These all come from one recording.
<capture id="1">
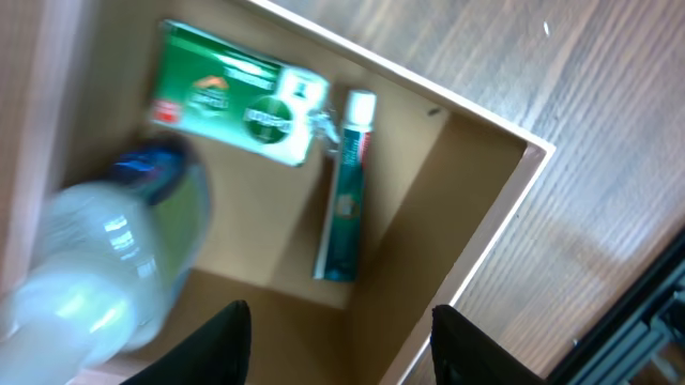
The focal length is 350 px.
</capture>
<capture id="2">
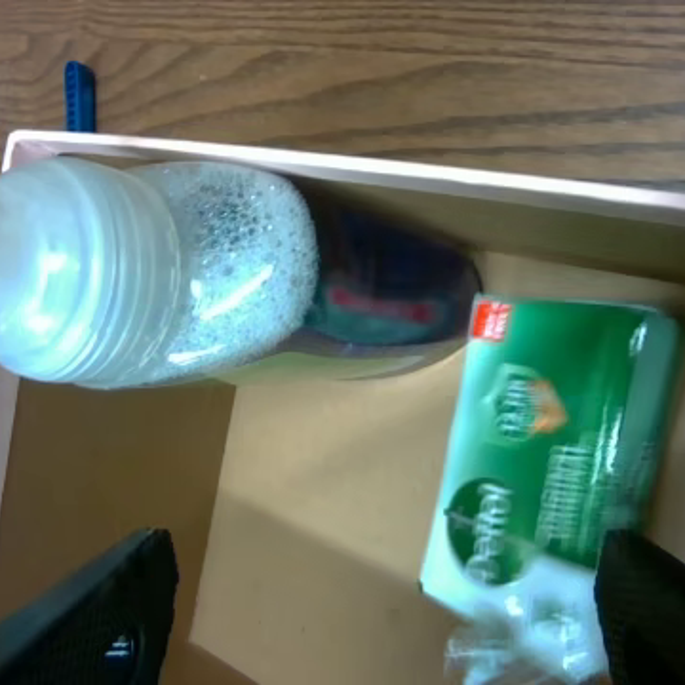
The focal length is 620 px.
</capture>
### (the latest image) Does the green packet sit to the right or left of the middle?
Right.

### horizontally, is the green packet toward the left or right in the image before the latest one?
Left.

